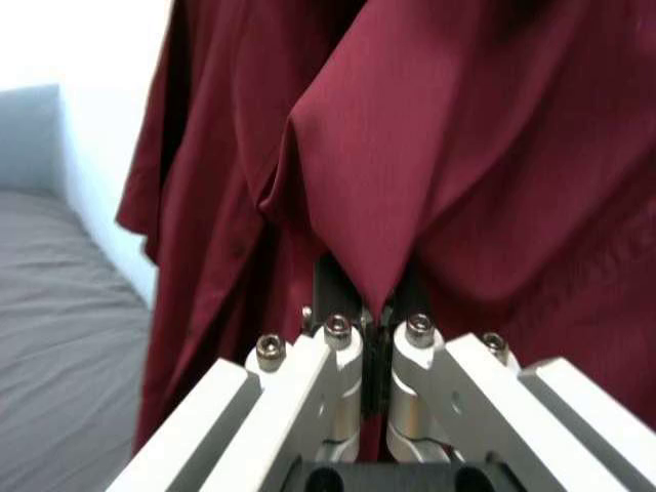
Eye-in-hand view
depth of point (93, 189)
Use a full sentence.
The camera is separated from point (93, 189) by 38.3 inches.

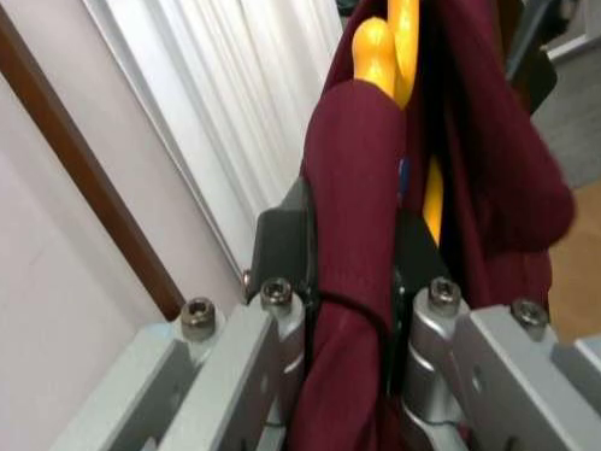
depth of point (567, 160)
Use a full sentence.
The camera is separated from point (567, 160) by 60.7 inches.

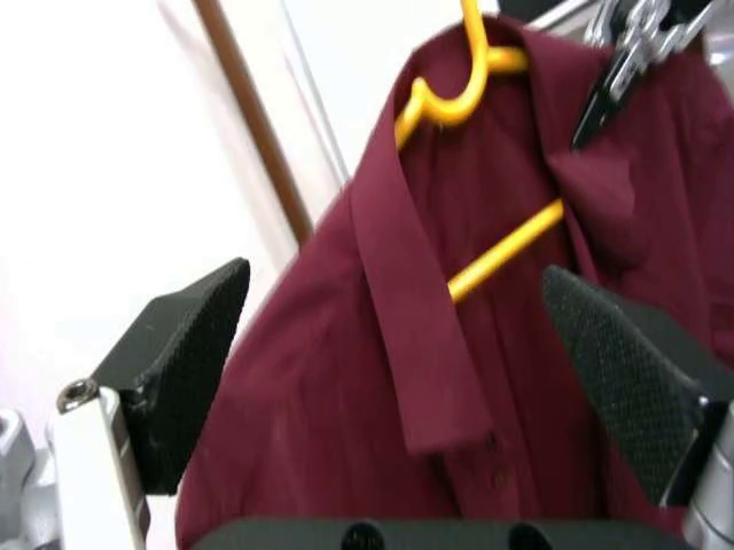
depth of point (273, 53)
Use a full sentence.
The camera is separated from point (273, 53) by 46.2 inches.

